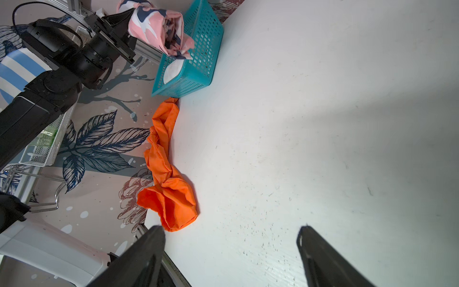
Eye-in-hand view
Checking alignment with the cloth located at (169, 197): does the arm go left or right? Format: JSON
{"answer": "left"}
how much further forward from the jaw tips to the cloth located at (169, 197)
Use mm. Format: JSON
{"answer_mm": 275}
